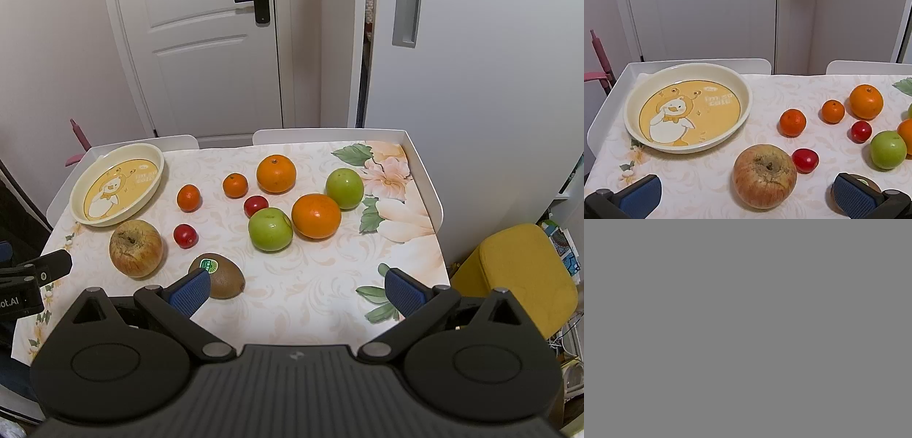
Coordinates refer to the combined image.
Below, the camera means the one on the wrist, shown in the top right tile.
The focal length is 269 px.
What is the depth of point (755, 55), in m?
1.46
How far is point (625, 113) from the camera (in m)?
0.38
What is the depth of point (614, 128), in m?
0.39
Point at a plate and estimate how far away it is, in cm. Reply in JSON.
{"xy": [632, 118], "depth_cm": 38.8}
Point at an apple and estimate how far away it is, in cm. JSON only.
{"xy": [764, 176], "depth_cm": 27.0}
